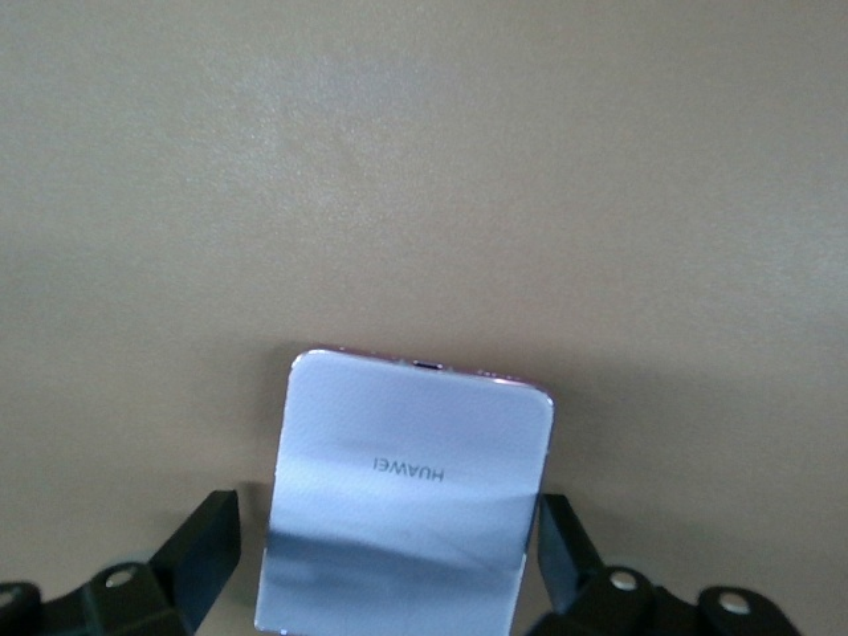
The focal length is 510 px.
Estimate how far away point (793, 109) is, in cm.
15.4
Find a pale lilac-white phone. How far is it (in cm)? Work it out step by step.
Location: (411, 463)
Endpoints: (274, 486), (530, 524)
Size in the image = √((530 - 274)² + (524 - 486)²) = 259 px
Actual size ≈ 7.1 cm
Distance = focal length · actual size / size in the image = 510 · 7.1 / 259 = 14.0 cm
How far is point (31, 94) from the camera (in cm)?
14.5
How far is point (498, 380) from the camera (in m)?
0.139
